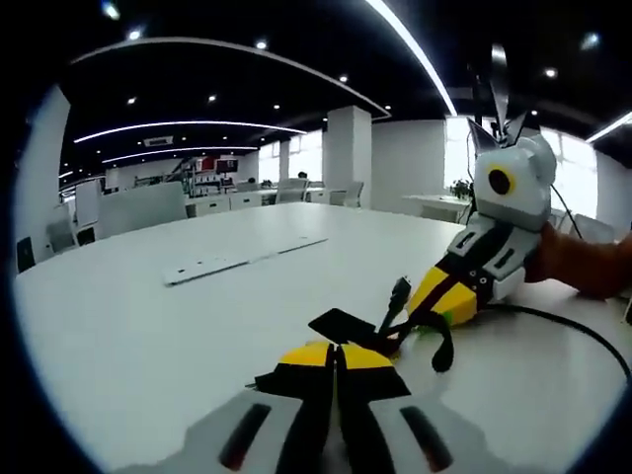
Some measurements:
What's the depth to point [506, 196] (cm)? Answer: 12.1 centimeters.
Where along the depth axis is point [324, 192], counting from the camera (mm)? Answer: 3153 millimeters.
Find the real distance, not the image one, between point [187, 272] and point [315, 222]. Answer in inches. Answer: 14.6 inches.
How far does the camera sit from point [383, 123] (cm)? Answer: 464.3 centimeters.
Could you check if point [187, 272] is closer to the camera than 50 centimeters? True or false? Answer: True.
